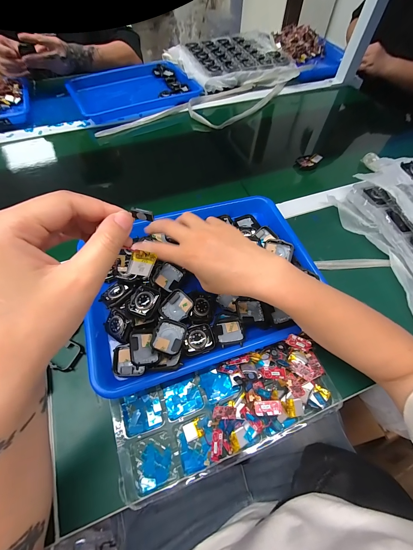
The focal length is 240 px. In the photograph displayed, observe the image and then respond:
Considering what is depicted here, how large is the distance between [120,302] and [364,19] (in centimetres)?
92.6

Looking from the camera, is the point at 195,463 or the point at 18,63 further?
the point at 18,63

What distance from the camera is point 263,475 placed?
41.2 cm

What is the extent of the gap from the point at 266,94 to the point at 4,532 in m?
0.898

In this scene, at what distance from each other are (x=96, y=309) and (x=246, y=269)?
207 millimetres

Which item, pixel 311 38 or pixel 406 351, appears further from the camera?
pixel 311 38

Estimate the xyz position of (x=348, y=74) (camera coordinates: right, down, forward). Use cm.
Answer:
(41.1, -58.1, 69.7)

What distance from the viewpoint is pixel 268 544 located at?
9.41 inches

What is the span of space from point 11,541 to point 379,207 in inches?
23.40

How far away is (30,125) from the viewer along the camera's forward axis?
604 mm

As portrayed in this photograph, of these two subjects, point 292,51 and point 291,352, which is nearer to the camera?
point 291,352

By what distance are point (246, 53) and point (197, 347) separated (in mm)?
899

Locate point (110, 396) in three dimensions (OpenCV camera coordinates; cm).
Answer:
(-10.6, 13.4, 26.6)

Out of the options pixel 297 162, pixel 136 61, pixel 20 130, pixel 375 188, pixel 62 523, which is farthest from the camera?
pixel 136 61

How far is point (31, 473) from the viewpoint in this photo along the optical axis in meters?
0.167

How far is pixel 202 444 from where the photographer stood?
0.900 ft

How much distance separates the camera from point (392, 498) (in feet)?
0.979

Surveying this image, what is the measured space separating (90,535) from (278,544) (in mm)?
633

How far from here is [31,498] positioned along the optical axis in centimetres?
17.5

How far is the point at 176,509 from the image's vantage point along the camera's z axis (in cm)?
38.0

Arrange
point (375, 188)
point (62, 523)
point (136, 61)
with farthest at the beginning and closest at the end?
point (136, 61), point (375, 188), point (62, 523)

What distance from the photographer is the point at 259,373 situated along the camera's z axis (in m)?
0.299

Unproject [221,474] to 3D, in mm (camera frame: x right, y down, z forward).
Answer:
(26, 344, 414)
